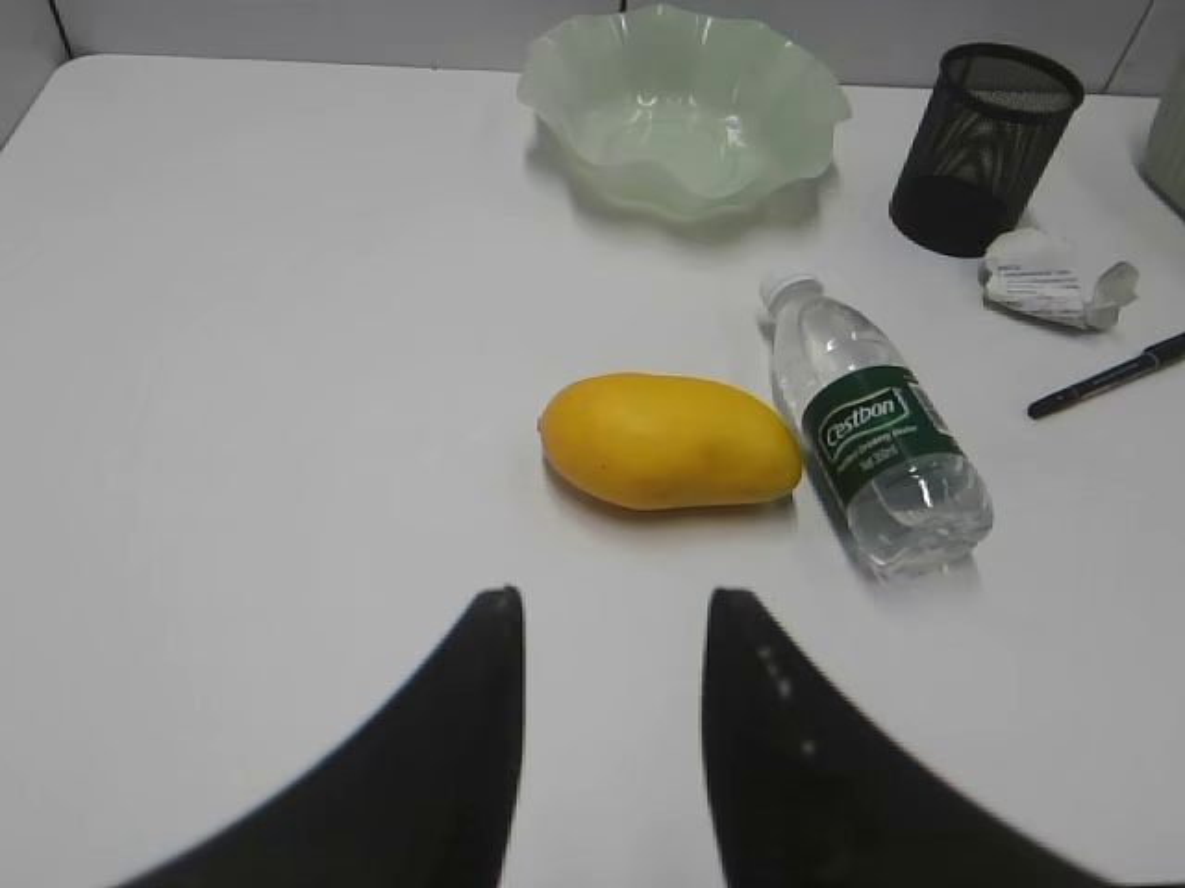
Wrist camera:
**After rotating this photo by 360 degrees, is the bottle at (x=911, y=494) to the left or right of the mango?**
Right.

**Shifting the bottle at (x=911, y=494) which way, right or left in the camera view, would widen the horizontal gap between it and the mango?**
Right.

